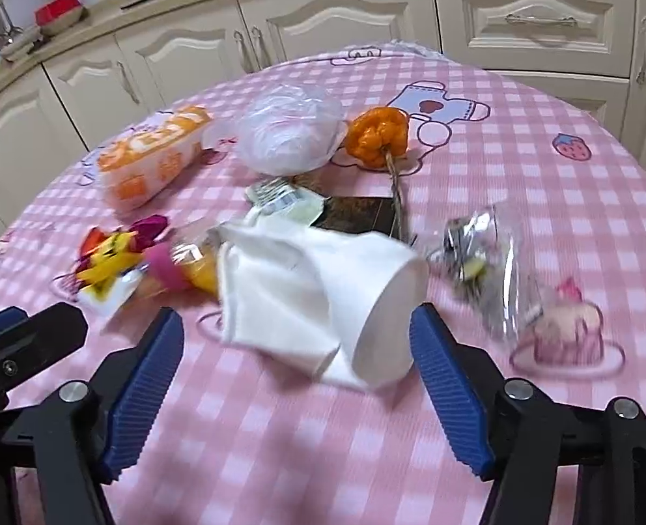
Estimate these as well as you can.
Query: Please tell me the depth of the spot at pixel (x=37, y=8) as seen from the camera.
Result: 126.9 centimeters or so.
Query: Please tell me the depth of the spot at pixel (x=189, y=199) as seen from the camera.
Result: 28.4 centimeters or so.
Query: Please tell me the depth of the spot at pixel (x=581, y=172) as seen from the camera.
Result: 21.2 centimeters or so.
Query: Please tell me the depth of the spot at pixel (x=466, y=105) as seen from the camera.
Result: 28.7 centimeters or so.
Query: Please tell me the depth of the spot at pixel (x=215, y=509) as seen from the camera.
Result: 13.8 centimeters or so.
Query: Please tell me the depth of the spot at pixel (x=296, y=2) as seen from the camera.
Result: 67.5 centimeters or so.
